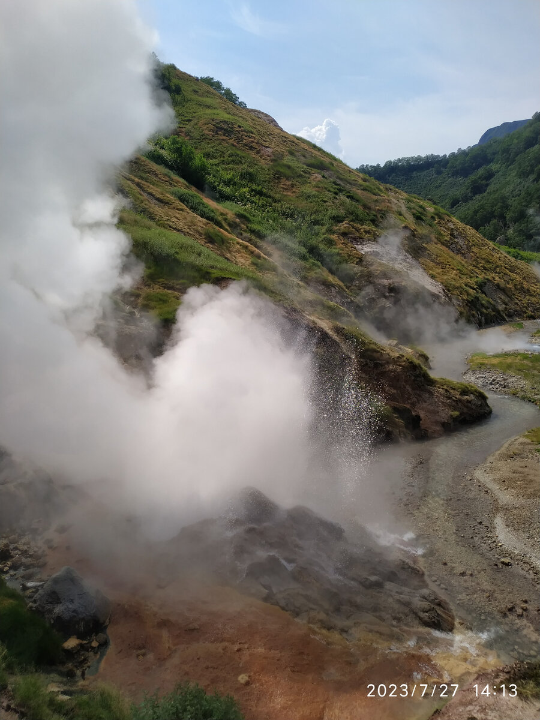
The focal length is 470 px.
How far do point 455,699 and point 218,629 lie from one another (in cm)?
354

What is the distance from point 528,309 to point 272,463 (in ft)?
127

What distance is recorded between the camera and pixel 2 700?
5250 millimetres

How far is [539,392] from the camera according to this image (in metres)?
21.9

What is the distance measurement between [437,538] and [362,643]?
4534 mm

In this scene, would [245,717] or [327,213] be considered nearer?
[245,717]

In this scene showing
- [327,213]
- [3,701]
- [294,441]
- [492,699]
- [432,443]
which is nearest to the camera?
[3,701]

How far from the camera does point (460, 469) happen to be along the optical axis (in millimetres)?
14648

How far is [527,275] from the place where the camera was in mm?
49469

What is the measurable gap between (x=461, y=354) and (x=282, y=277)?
13.3m

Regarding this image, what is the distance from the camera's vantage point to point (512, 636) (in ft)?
27.5

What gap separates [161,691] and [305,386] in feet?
34.3

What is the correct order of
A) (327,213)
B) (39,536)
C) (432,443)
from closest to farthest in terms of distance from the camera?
1. (39,536)
2. (432,443)
3. (327,213)

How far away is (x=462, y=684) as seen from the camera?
22.6ft

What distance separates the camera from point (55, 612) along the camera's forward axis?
7.07m

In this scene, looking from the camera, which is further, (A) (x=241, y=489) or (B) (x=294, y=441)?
(B) (x=294, y=441)

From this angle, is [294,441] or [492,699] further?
[294,441]

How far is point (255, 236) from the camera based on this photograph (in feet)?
100

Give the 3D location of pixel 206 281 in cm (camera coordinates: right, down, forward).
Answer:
(-239, -298, 1767)

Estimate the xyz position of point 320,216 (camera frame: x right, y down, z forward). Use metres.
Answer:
(4.13, -11.66, 38.12)

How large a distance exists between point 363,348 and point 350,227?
22.0m

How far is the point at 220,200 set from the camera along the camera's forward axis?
34031mm

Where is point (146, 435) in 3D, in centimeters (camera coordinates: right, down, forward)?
(-305, 185, 1152)
